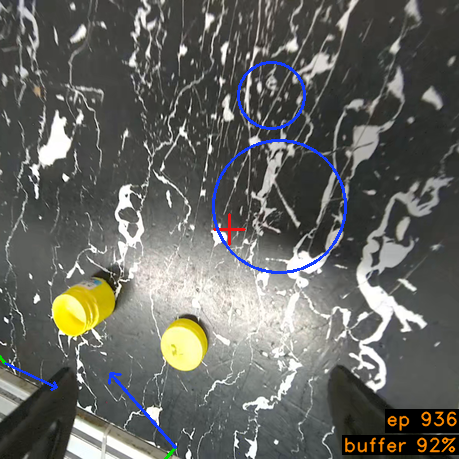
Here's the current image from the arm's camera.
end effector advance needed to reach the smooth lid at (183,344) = 7.0 cm
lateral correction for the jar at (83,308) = left
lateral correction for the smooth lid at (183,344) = left
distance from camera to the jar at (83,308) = 17.9 cm
